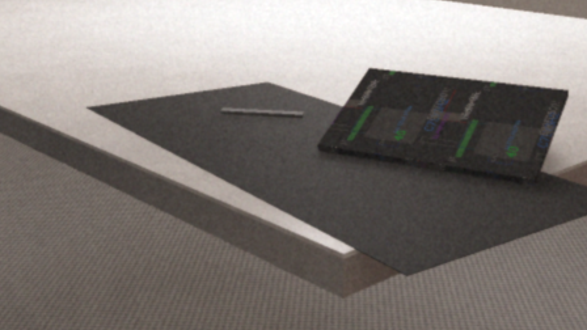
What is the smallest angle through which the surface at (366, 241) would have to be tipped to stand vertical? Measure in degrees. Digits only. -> 90
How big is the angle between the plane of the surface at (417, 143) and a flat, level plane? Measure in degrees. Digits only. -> 25
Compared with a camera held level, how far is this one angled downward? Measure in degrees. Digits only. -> 18
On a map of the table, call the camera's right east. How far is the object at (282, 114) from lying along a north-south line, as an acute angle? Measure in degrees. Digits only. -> 80
